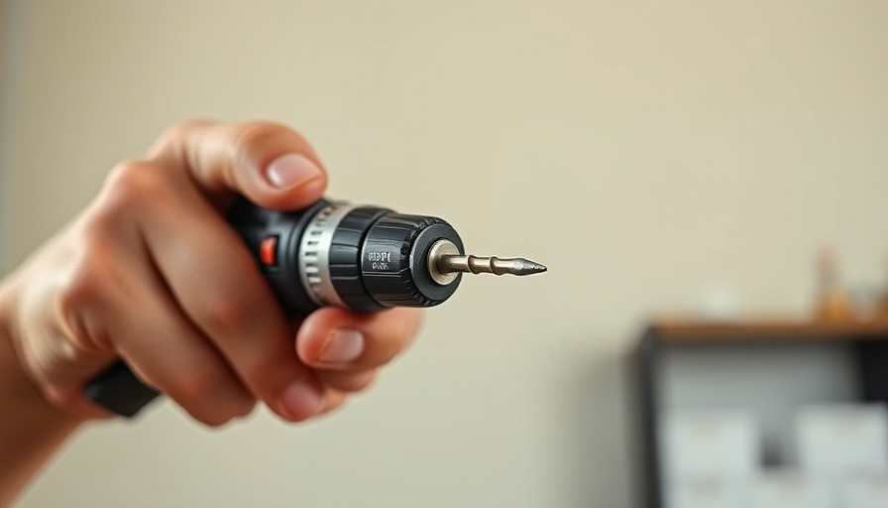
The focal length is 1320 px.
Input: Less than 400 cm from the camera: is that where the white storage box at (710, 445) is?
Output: Yep.
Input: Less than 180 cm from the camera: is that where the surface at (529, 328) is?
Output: Nope.
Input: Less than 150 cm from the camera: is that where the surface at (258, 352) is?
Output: Yep.
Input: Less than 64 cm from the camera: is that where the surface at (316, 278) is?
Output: Nope.
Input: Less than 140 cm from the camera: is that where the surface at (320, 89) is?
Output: Nope.
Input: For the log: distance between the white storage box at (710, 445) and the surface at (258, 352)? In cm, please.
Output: 185.1
